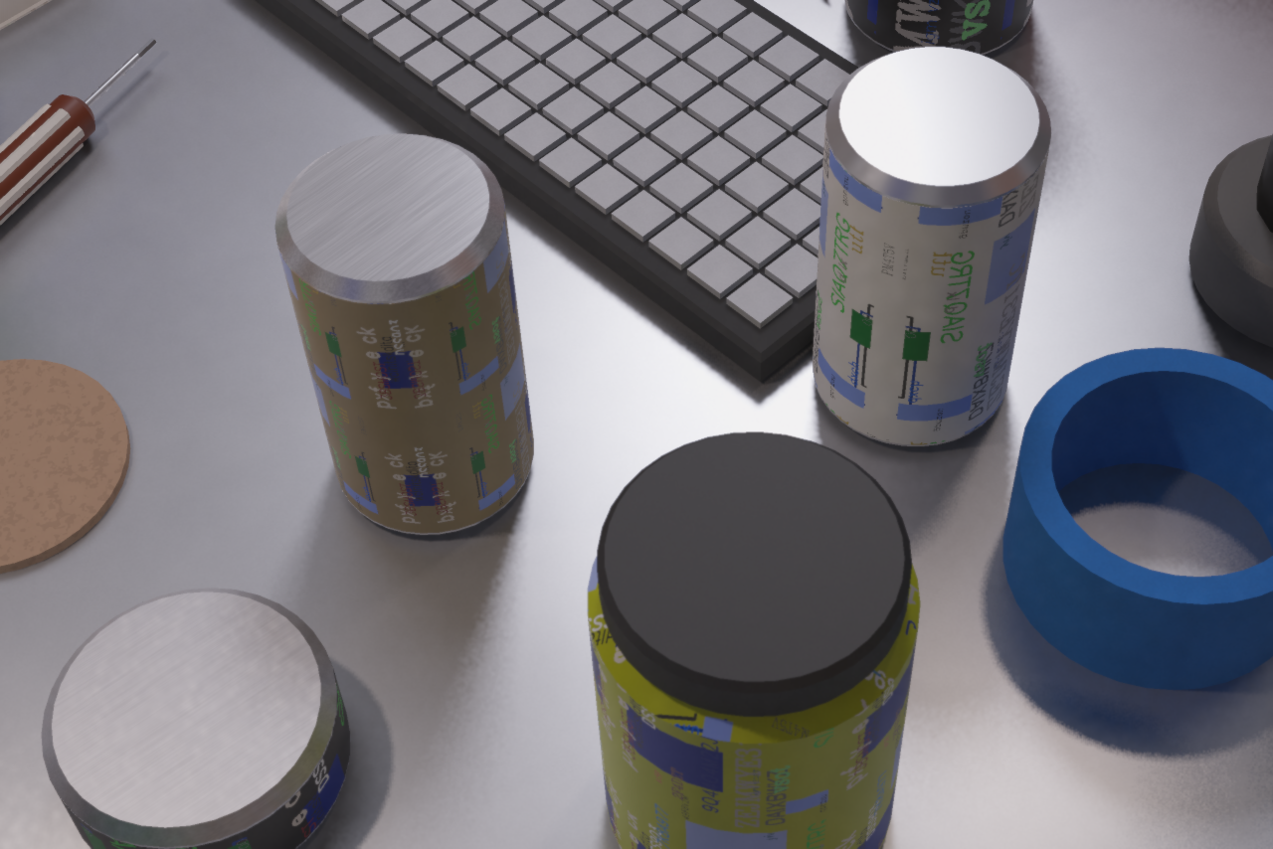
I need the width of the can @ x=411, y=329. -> About 6.4 cm, judging by the image.
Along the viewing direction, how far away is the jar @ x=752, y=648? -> Roughly 47.9 cm from the viewpoint.
